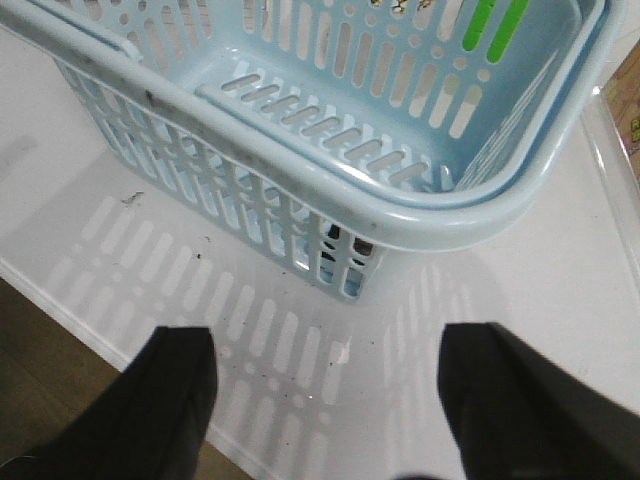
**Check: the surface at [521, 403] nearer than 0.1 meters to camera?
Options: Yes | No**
Yes

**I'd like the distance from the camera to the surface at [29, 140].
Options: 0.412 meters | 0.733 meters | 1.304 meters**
0.412 meters

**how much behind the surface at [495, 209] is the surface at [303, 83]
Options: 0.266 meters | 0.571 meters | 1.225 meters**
0.266 meters

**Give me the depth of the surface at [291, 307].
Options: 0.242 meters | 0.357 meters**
0.357 meters

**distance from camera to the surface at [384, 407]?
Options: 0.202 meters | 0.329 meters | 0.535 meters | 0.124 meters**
0.329 meters

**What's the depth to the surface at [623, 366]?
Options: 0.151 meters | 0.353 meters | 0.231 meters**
0.353 meters

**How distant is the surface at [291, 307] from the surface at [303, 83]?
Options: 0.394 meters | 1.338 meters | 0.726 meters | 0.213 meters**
0.213 meters

